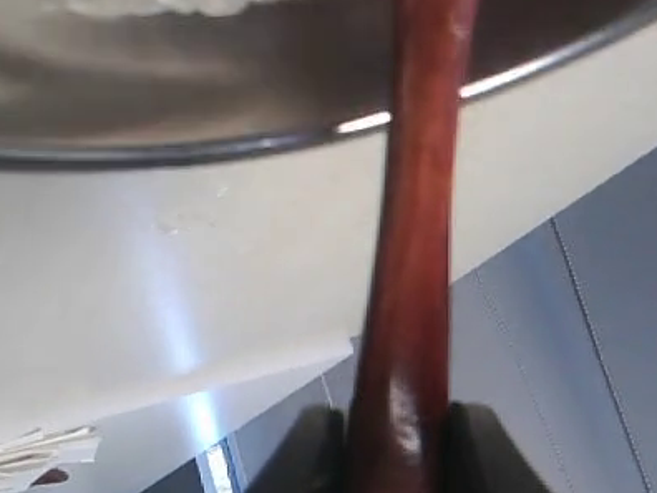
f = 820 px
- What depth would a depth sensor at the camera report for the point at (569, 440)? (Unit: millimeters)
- 907 millimetres
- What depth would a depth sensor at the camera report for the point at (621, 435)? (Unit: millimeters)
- 842 millimetres
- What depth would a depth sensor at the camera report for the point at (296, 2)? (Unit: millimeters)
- 193 millimetres
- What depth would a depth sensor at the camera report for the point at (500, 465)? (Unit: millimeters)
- 95 millimetres
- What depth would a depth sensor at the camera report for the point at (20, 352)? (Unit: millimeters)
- 398 millimetres
